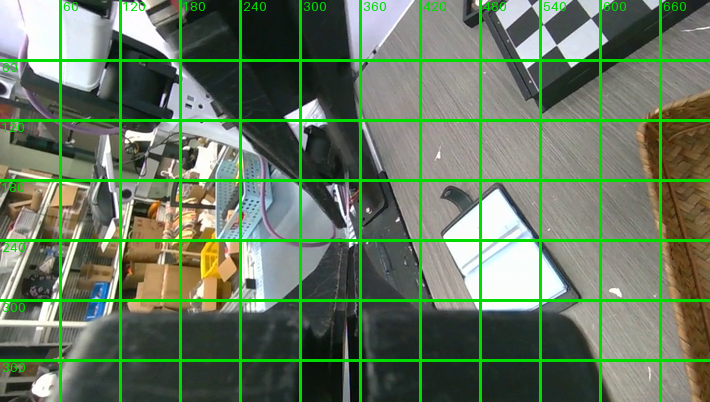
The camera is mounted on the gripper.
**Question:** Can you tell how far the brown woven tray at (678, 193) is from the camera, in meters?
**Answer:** 0.300

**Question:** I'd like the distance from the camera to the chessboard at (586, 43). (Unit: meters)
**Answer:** 0.354

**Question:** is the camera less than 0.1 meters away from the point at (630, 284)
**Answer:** nope

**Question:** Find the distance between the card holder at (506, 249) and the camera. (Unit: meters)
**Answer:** 0.404

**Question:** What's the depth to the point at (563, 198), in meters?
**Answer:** 0.375

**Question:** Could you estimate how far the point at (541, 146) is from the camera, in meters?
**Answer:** 0.407

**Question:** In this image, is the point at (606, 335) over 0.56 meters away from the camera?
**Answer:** nope

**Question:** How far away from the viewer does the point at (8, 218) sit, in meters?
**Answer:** 3.329

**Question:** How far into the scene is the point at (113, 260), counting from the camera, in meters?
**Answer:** 3.640

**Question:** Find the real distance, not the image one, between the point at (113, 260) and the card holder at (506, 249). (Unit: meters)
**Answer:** 4.211

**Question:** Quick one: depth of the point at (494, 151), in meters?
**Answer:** 0.455

